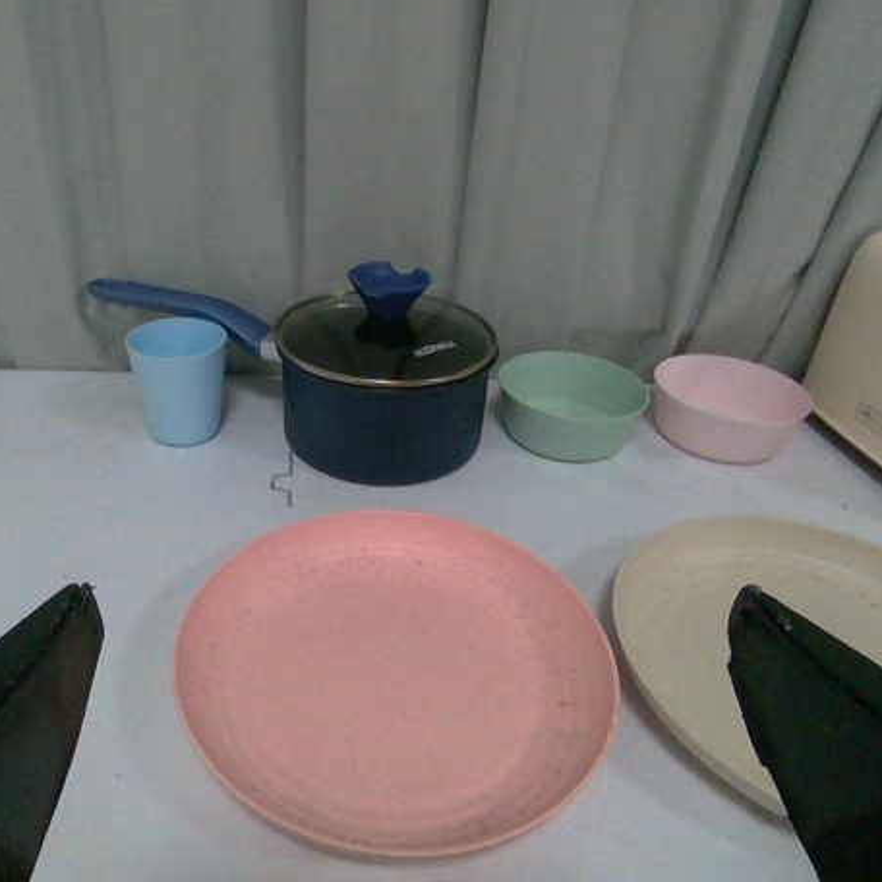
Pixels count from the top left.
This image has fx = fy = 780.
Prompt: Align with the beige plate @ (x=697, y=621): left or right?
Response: right

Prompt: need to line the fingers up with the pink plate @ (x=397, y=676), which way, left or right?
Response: right

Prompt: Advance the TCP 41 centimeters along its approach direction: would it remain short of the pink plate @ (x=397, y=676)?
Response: no

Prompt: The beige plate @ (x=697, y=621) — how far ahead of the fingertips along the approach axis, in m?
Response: about 0.254 meters

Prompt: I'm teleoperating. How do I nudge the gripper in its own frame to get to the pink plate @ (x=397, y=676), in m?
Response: 0.029 meters to the right, 0.256 meters down and 0.218 meters forward

